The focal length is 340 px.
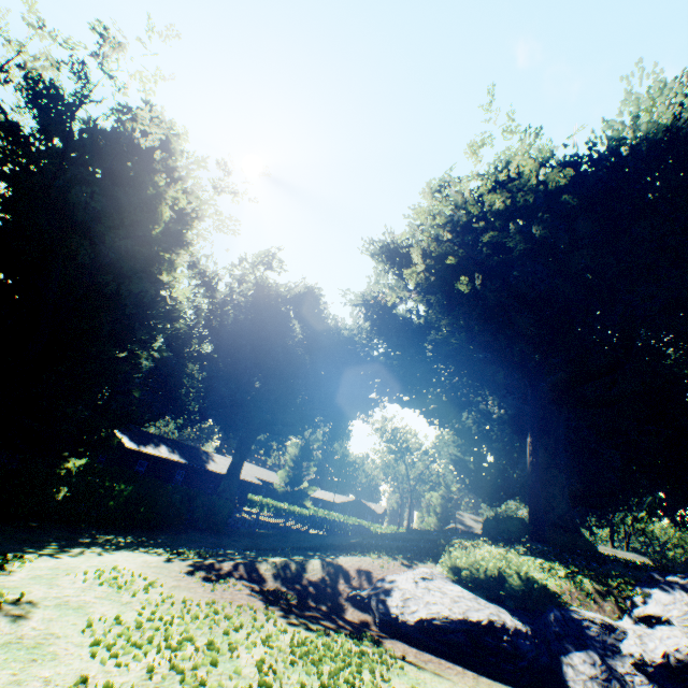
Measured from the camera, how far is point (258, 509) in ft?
166

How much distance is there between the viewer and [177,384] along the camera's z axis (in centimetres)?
3597

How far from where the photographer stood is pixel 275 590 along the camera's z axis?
356 inches

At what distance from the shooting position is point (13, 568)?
22.1ft

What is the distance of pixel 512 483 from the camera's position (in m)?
34.7

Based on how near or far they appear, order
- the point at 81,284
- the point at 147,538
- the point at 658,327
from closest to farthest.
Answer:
the point at 147,538 < the point at 81,284 < the point at 658,327

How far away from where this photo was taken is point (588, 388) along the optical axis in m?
29.5

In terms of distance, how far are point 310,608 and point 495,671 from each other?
4.17 meters

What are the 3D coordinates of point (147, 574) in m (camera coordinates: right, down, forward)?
(-4.39, 5.16, 7.70)

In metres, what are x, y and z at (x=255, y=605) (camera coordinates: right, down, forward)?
(-1.95, 5.75, 7.55)

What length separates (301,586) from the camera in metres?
9.52

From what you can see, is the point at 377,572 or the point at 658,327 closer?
the point at 377,572

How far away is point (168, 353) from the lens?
132ft

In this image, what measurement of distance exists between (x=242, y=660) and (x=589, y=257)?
20.1m

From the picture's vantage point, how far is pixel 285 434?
46844mm

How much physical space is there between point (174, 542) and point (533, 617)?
1478 centimetres

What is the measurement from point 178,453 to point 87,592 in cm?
3795

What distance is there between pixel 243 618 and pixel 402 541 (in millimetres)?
11140

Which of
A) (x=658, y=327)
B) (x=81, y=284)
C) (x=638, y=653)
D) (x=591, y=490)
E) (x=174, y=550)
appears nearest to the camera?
(x=638, y=653)

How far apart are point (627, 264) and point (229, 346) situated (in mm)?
34831

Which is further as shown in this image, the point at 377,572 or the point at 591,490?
the point at 591,490

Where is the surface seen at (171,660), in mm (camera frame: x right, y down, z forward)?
(-2283, 4188, 4551)

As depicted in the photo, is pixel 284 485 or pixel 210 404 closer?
pixel 210 404
